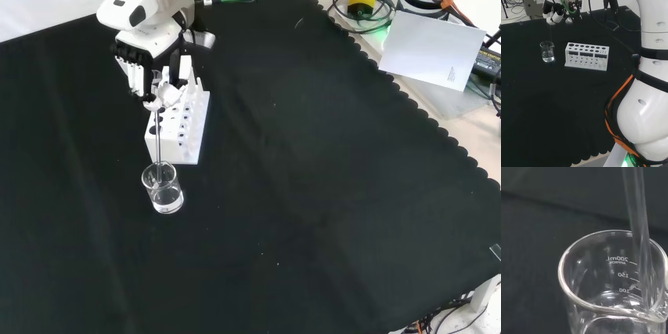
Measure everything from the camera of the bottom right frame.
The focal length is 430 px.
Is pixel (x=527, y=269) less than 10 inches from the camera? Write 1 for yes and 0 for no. 0
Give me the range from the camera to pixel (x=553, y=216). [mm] approximately 460 millimeters
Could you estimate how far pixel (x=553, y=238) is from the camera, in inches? approximately 17.2 inches
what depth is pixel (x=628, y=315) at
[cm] approximately 24.6 centimeters
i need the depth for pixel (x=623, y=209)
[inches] approximately 18.0 inches
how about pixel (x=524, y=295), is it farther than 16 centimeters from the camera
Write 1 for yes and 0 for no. 1
